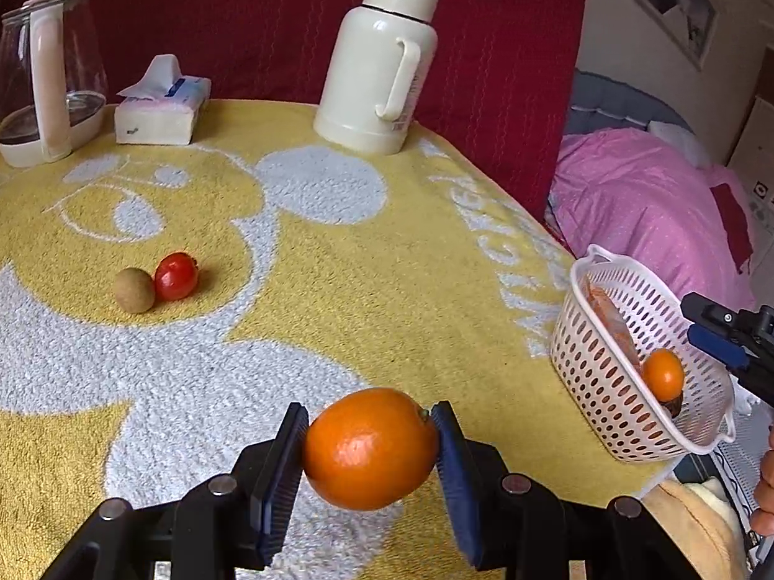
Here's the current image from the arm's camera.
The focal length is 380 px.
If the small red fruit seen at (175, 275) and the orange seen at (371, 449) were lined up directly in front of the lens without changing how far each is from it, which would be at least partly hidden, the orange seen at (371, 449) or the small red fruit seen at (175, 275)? the small red fruit
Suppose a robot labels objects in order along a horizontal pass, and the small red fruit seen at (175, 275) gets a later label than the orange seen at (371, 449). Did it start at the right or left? right
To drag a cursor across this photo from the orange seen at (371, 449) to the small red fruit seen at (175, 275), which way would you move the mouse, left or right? left
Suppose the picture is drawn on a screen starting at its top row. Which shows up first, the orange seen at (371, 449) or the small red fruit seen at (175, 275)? the small red fruit
